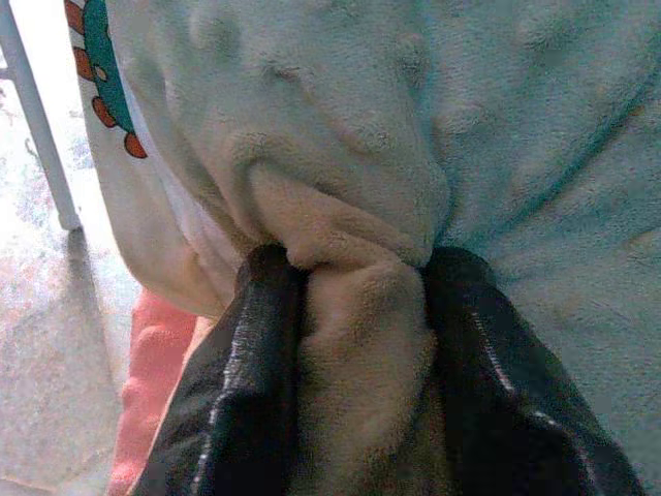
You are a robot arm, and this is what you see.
Which sits in front relative to the camera, pixel 46,417 or pixel 324,401?
Pixel 324,401.
Estimate the distance from the camera to pixel 578,175. Give it in cm. A rough figure will do. Say it as you would aloud.
Nine centimetres.
I want to know how far pixel 360,249 is from the camera. Give it in cm. A rough figure will do. Say it as you would aloud.
Eight centimetres.
